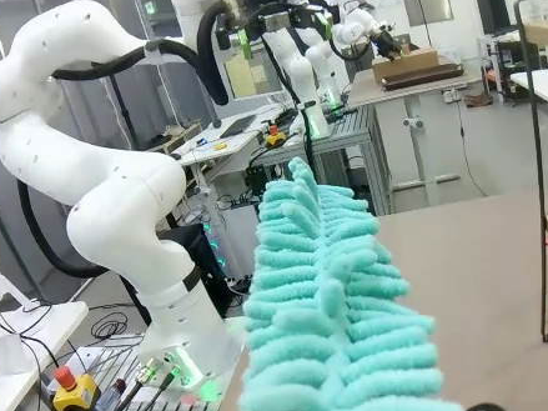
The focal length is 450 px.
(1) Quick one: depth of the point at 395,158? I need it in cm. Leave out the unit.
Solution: 361.5
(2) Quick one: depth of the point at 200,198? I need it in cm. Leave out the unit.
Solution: 240.9
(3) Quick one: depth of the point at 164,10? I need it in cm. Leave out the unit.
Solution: 523.3
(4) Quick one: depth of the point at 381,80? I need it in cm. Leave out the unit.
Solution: 208.2
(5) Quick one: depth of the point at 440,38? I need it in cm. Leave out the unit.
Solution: 495.0
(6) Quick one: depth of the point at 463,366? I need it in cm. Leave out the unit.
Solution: 44.2
